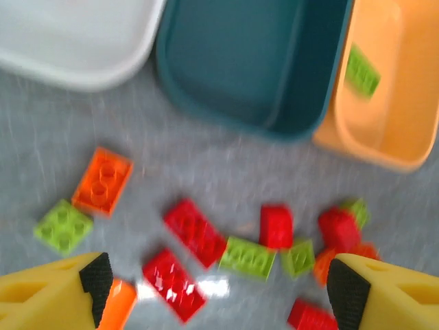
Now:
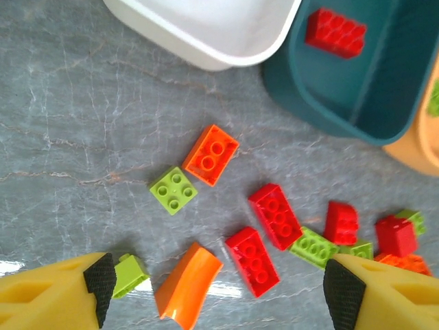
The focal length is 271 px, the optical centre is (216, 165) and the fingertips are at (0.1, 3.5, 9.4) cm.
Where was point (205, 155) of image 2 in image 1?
[95, 182]
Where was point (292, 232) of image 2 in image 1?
[215, 246]
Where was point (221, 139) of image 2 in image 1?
[111, 162]
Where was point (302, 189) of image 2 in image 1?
[228, 196]
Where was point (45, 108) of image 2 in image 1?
out of view
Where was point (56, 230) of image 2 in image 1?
out of view
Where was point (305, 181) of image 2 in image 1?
[229, 187]
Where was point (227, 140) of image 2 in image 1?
[118, 161]
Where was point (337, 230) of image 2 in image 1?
[270, 234]
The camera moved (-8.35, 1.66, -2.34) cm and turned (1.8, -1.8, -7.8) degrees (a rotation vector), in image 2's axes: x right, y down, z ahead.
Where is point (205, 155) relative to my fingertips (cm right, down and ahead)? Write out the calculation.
Same point in image 1: (95, 182)
Lens distortion: small
Without the rotation = (95, 182) rotated by (-1.8, 1.8, 7.8) degrees = (103, 174)
Shift in x = 103 − 205 = -102 px
Pixels from centre = 103 − 216 = -113 px
Depth = (focal length × move right − pixels from centre × move ahead) ÷ shift = (271 × (-8.35) − (-113) × (-2.34)) ÷ (-102) = (-2262.85 − 264.42) ÷ (-102) = -2527.27 ÷ (-102) = 24.8 cm
Right of the camera = (x − centre x) × depth ÷ focal length = (205 − 216) × 24.8 ÷ 271 = -1.0 cm
Down from the camera = (y − centre y) × depth ÷ focal length = (155 − 165) × 24.8 ÷ 271 = -0.9 cm
From the fingertips = (right, down, depth) − fingertips = (-1.0, -0.9, 24.8) − (0.1, 3.5, 9.4) = (-1.1, -4.4, 15.4) cm
Between the fingers? no
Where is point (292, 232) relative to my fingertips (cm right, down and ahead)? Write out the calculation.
Same point in image 1: (215, 246)
Lens distortion: small
Without the rotation = (215, 246) rotated by (-1.8, 1.8, 7.8) degrees = (212, 255)
Shift in x = 212 − 292 = -80 px
Pixels from centre = 212 − 216 = -4 px
Depth = (focal length × move right − pixels from centre × move ahead) ÷ shift = (271 × (-8.35) − (-4) × (-2.34)) ÷ (-80) = (-2262.85 − 9.36) ÷ (-80) = -2272.21 ÷ (-80) = 28.4 cm
Right of the camera = (x − centre x) × depth ÷ focal length = (292 − 216) × 28.4 ÷ 271 = 8.0 cm
Down from the camera = (y − centre y) × depth ÷ focal length = (232 − 165) × 28.4 ÷ 271 = 7.0 cm
From the fingertips = (right, down, depth) − fingertips = (8.0, 7.0, 28.4) − (0.1, 3.5, 9.4) = (7.9, 3.5, 19.0) cm
Between the fingers? no
